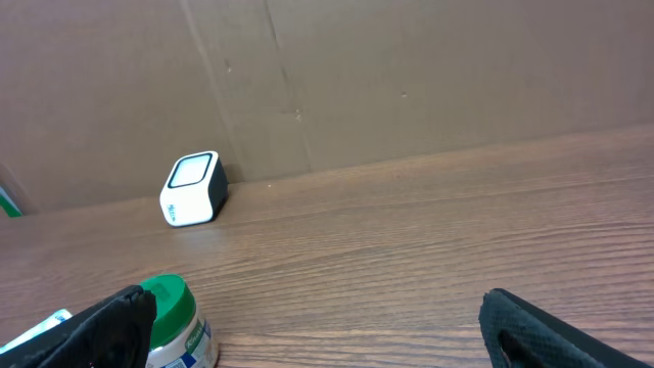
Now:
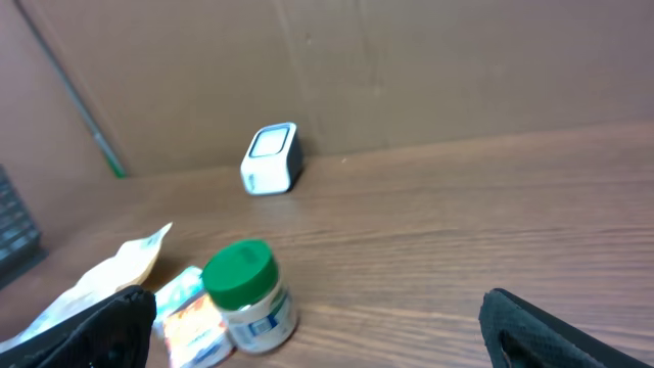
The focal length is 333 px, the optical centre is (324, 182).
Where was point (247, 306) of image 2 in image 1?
[159, 348]
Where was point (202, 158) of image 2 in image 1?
[118, 190]
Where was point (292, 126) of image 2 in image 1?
[214, 154]
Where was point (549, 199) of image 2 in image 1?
[451, 214]
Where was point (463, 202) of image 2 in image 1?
[379, 221]
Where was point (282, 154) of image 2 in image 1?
[204, 183]
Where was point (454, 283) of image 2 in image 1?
[371, 299]
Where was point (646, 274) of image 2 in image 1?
[523, 273]
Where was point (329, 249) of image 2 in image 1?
[253, 277]
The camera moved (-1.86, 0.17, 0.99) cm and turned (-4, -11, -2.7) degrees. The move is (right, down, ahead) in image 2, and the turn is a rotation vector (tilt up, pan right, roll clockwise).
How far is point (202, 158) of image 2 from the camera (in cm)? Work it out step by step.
Same point in image 1: (118, 190)
Lens distortion: small
Without the rotation = (118, 190) rotated by (4, 11, 2.7) degrees = (198, 160)
Disparity in x = 198 − 202 = -4 px, too small to triangulate
Estimated depth ≈ 84.8 cm
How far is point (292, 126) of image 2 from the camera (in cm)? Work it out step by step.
Same point in image 1: (214, 154)
Lens distortion: small
Without the rotation = (214, 154) rotated by (4, 11, 2.7) degrees = (283, 129)
Disparity in x = 283 − 292 = -9 px, too small to triangulate
Estimated depth ≈ 62.7 cm
